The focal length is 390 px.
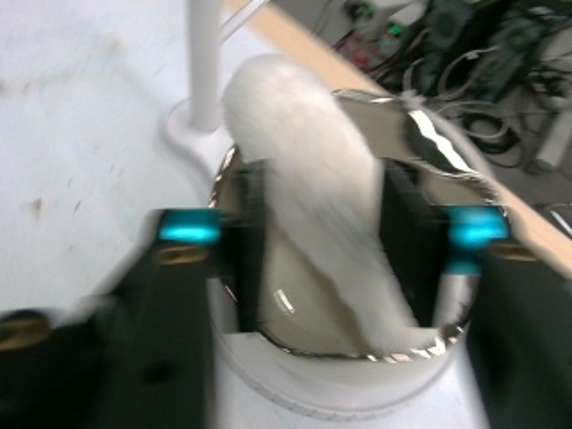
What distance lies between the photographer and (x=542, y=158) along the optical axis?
1351 millimetres

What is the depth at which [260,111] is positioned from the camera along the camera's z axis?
112 millimetres

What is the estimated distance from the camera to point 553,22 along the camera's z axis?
128.3 cm

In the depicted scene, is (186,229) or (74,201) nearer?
(186,229)

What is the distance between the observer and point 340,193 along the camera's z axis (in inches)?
4.31

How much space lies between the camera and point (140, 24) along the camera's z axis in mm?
374

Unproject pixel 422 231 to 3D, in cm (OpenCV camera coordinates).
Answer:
(3.0, 0.4, 8.5)

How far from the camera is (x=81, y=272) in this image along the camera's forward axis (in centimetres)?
22.6

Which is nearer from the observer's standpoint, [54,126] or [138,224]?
[138,224]

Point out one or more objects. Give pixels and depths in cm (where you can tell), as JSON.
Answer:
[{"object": "white post", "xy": [206, 61], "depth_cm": 24.1}, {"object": "egg-shaped bowl", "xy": [440, 161]}]

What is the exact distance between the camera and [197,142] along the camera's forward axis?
0.920 feet

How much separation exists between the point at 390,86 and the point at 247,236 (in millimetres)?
1680

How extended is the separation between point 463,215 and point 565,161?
68.89 inches

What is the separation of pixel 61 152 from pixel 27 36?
0.146 metres

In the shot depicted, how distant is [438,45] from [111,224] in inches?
56.46

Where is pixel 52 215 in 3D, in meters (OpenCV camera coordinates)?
(-0.146, 0.001, 0.244)

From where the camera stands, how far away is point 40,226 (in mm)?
239

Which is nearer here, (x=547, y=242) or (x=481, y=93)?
(x=547, y=242)
